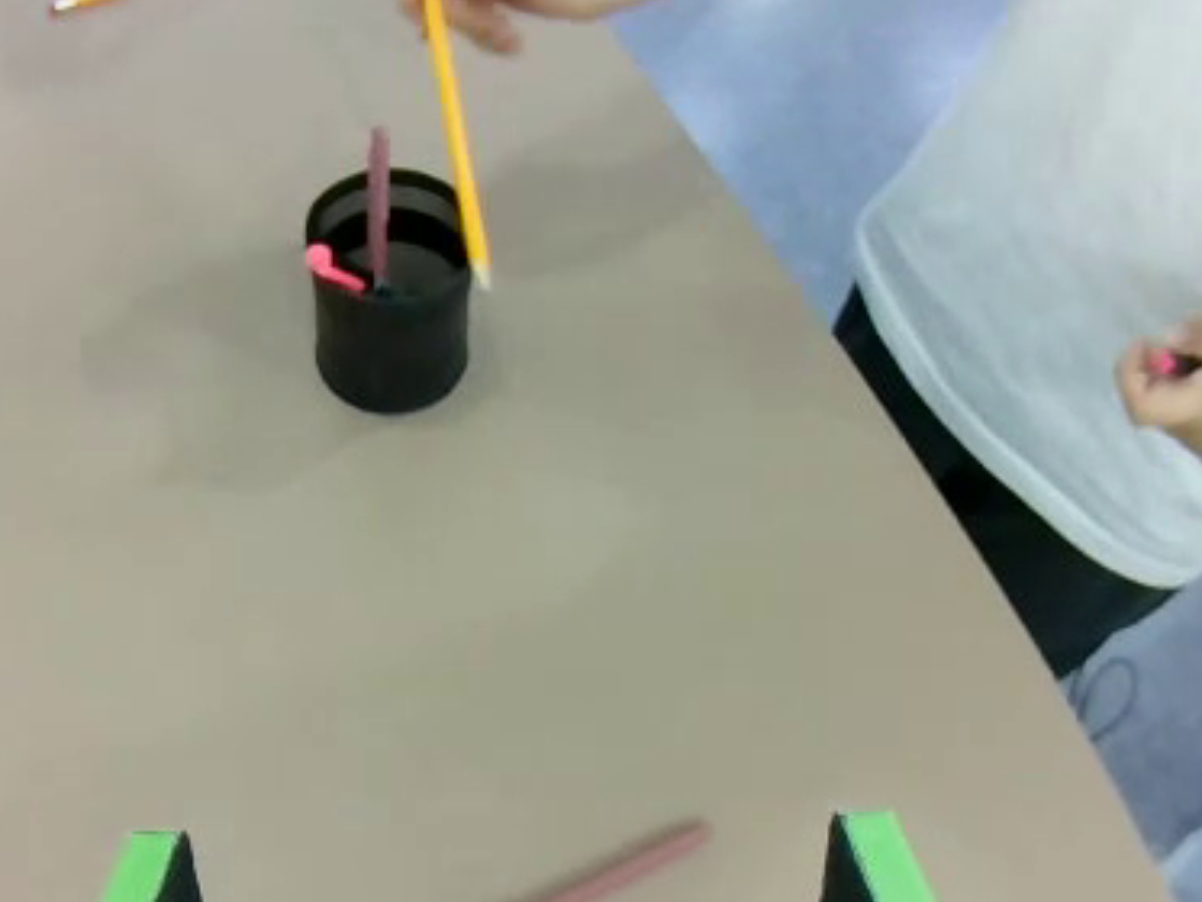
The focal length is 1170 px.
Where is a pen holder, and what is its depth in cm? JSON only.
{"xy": [388, 346], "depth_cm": 55.9}
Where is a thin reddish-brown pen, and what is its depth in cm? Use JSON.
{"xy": [691, 835], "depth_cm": 51.4}
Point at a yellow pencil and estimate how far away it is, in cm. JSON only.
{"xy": [468, 191], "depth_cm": 51.5}
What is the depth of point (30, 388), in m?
0.596
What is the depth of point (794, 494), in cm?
60.3
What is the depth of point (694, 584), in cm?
57.6
